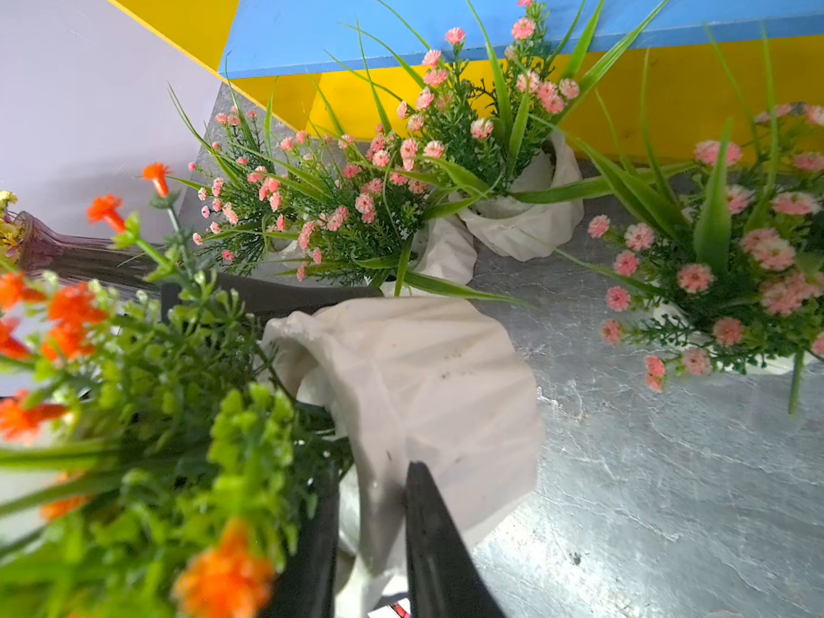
- How far is the white pot at (x=519, y=229) laterally from where the fingertips are?
(a) left by 10.6 centimetres (b) right by 10.6 centimetres
- b
- What's the approach distance from the fingertips to the white pot at (x=519, y=229)?
(a) 19.0 centimetres (b) 6.0 centimetres (c) 10.7 centimetres (d) 3.3 centimetres
- a
